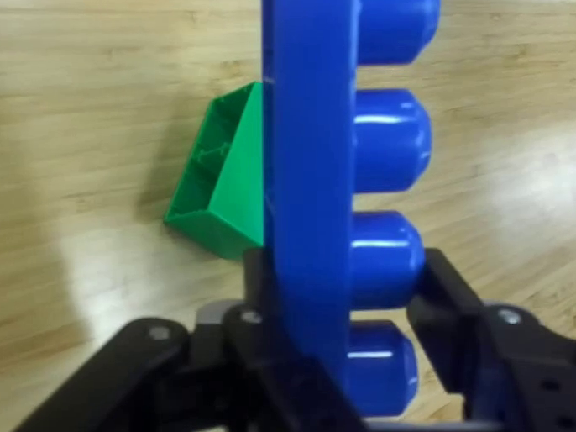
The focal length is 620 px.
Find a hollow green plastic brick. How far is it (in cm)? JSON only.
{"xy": [215, 208], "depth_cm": 23.4}
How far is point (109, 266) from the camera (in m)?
0.23
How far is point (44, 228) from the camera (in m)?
0.22
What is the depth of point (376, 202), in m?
0.34
